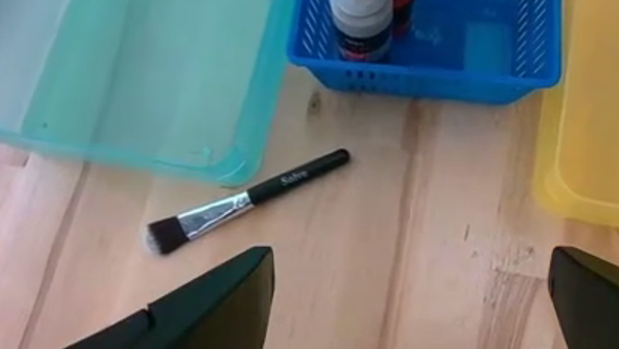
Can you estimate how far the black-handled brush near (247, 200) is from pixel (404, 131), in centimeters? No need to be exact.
I get 11 centimeters.
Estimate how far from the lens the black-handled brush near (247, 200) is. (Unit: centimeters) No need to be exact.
It's roughly 31 centimeters from the lens.
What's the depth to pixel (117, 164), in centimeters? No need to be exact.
34 centimeters or so.
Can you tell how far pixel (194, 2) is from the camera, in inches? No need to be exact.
About 14 inches.
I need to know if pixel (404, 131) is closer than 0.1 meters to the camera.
No
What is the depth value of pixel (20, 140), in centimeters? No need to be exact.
Roughly 29 centimeters.
